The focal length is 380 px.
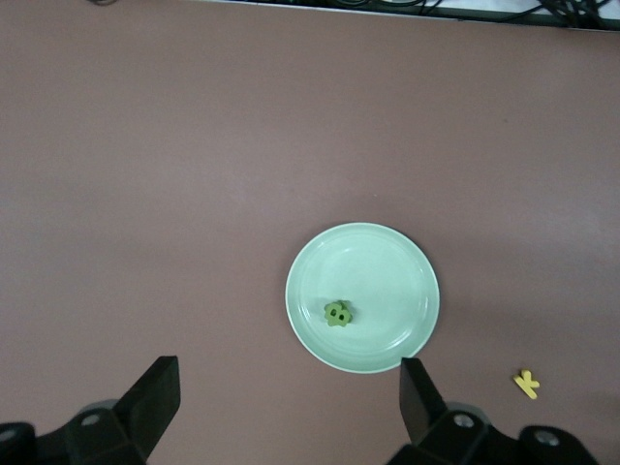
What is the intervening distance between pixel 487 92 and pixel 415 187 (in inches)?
5.89

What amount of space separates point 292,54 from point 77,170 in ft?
1.21

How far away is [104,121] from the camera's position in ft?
1.84

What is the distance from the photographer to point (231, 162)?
1.750 feet

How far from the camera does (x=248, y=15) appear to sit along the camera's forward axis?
518 mm

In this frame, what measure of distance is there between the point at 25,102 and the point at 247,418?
0.59 m

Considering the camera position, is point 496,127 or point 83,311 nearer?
point 496,127

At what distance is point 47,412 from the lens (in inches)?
23.84

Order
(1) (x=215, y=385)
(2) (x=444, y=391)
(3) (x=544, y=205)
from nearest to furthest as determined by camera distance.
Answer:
(3) (x=544, y=205) → (2) (x=444, y=391) → (1) (x=215, y=385)

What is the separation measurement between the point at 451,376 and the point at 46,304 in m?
0.63

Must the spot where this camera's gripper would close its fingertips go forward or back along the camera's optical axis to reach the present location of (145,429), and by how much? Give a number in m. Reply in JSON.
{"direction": "back", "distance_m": 0.043}

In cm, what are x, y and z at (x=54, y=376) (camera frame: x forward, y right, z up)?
(60.0, -41.6, -22.5)

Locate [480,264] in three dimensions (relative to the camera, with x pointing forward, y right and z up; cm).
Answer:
(49.0, 21.9, -3.7)

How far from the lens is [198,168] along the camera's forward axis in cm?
54.2

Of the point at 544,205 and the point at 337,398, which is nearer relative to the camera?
the point at 544,205

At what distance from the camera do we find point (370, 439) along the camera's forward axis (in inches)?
20.73

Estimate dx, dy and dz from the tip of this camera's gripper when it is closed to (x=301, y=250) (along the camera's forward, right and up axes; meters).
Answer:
(0.335, -0.005, 0.044)

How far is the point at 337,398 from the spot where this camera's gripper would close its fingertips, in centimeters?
40.5

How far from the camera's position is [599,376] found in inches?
18.73

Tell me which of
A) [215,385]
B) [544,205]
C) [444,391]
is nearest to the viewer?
[544,205]

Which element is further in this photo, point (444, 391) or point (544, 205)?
point (444, 391)

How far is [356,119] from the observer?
1.652ft

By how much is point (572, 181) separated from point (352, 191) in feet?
0.91

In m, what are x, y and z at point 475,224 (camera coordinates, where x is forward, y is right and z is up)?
(0.488, 0.211, 0.016)

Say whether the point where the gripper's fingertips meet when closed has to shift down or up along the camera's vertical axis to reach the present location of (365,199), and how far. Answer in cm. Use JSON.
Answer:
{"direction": "up", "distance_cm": 11.3}

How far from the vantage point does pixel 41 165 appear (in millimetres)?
580

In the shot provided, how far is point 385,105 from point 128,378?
0.56m
